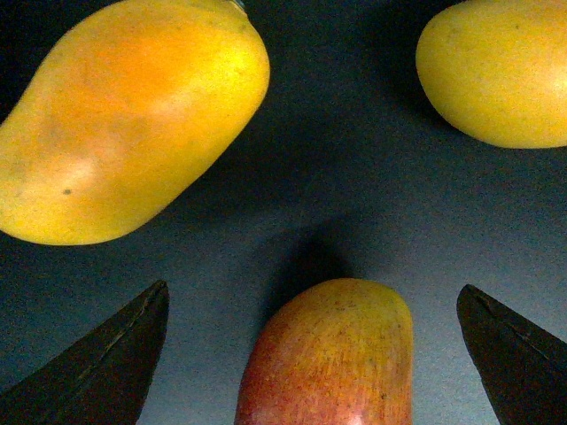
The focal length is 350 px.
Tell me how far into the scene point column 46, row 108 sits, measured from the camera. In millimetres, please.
Depth: 100 mm.

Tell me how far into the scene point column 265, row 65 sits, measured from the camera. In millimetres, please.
Depth: 115 mm.

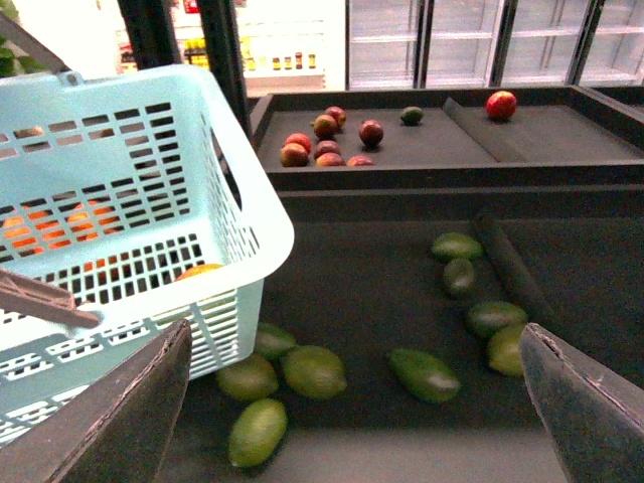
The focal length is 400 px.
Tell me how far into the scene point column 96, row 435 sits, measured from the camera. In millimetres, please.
Depth: 65 mm.

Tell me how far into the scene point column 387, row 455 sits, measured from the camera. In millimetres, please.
Depth: 445 mm.

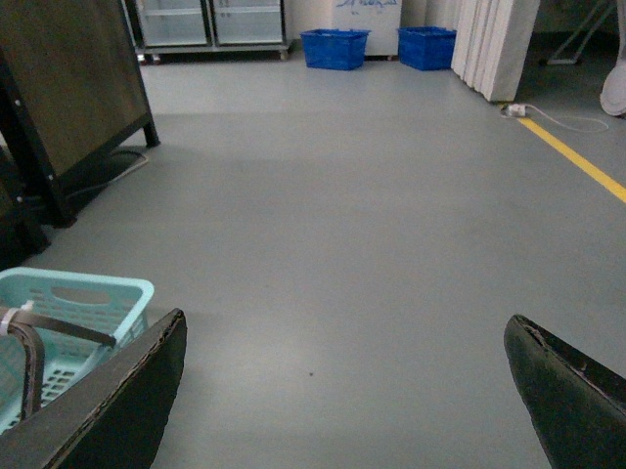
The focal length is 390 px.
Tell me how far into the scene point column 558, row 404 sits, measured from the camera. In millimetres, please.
Depth: 81 mm.

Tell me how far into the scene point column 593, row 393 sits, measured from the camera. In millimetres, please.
Depth: 72 mm.

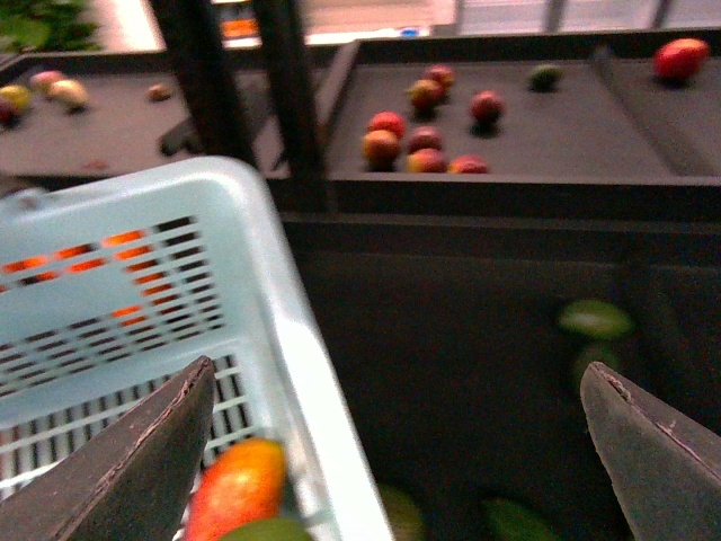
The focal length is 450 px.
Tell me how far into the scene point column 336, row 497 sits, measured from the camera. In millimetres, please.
Depth: 190 mm.

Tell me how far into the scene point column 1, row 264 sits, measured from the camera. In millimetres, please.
Depth: 263 mm.

